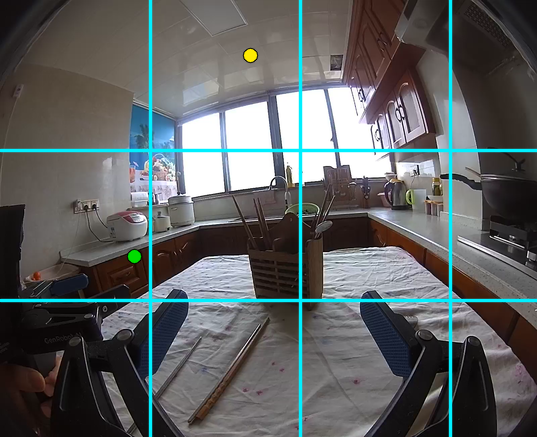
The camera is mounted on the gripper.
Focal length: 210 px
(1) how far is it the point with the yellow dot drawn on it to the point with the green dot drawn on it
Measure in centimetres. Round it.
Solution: Around 186 centimetres
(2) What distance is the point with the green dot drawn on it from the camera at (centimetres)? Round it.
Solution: Around 106 centimetres
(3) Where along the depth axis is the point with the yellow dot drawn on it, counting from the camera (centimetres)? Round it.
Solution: Around 133 centimetres
